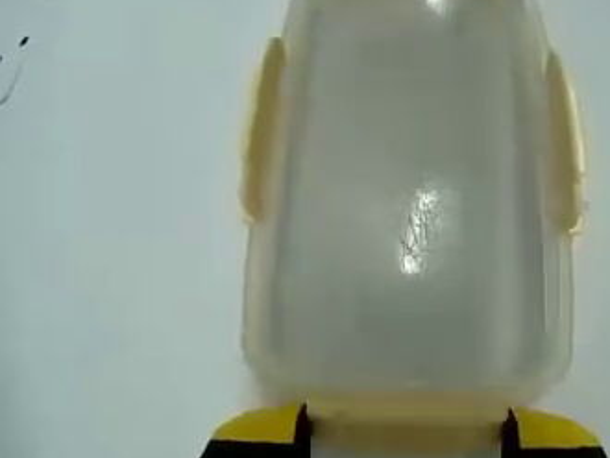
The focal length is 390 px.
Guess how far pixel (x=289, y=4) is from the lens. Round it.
18 cm
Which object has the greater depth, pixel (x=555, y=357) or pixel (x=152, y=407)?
pixel (x=152, y=407)
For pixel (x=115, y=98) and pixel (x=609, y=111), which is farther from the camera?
pixel (x=115, y=98)
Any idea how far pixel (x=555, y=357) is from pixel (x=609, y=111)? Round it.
11 cm
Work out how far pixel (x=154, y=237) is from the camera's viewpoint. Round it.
16 cm
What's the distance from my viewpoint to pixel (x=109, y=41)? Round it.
20 cm
